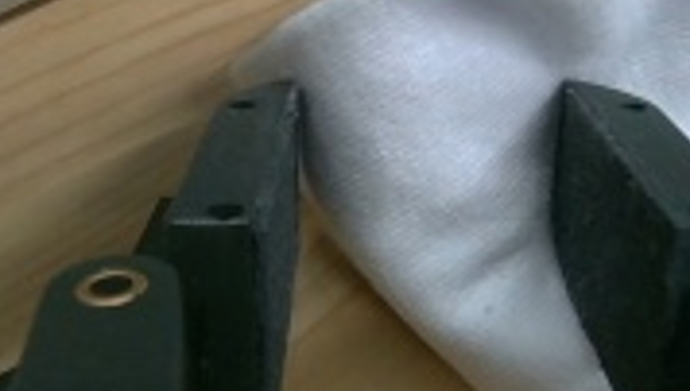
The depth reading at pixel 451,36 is 11.9 cm.
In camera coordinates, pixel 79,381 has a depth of 6.2 cm.
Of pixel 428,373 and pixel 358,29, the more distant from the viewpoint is pixel 428,373.
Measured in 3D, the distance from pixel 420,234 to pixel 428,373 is 5.2 cm.
